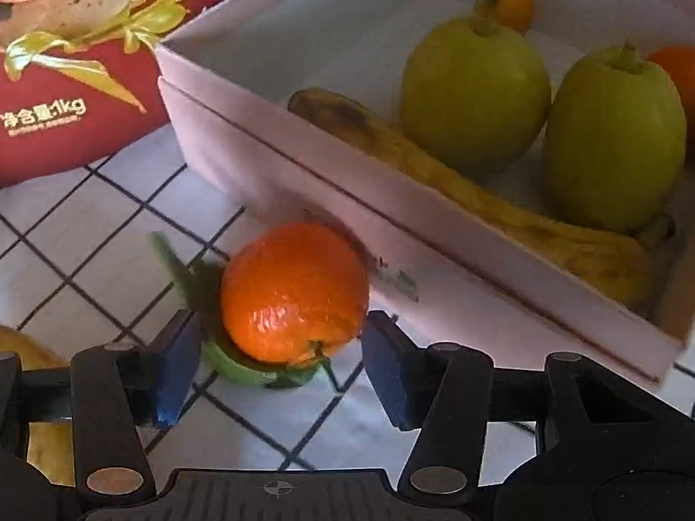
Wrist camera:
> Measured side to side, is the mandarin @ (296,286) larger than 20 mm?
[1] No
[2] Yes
2
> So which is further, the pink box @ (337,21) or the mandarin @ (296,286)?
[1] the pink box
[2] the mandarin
1
